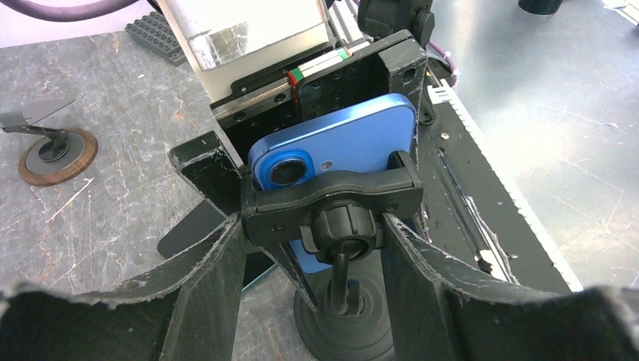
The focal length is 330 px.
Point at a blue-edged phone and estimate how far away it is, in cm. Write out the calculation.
Position in the image: (347, 141)
Edges: (254, 176), (416, 121)
Span in pixels = sqrt((416 - 254)^2 + (176 - 121)^2) = 171 px
Actual span ≈ 6.8 cm
Distance = focal length * actual span / span in pixels = 330 * 6.8 / 171 = 13.1 cm
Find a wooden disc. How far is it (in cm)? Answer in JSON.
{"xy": [47, 180], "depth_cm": 40.0}
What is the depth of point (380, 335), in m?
0.288
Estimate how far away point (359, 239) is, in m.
0.128
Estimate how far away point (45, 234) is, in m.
0.365
